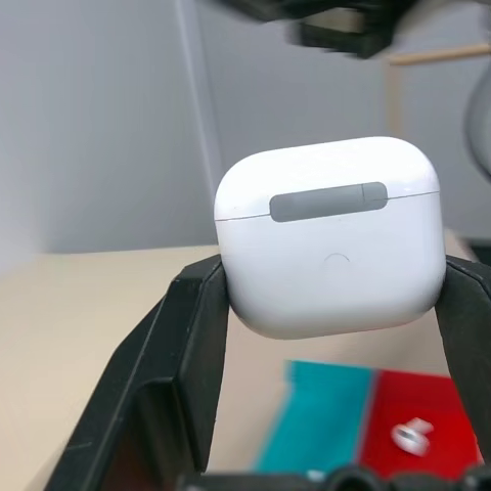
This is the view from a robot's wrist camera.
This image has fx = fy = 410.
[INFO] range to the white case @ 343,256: 0.09 m
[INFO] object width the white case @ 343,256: 0.05 m
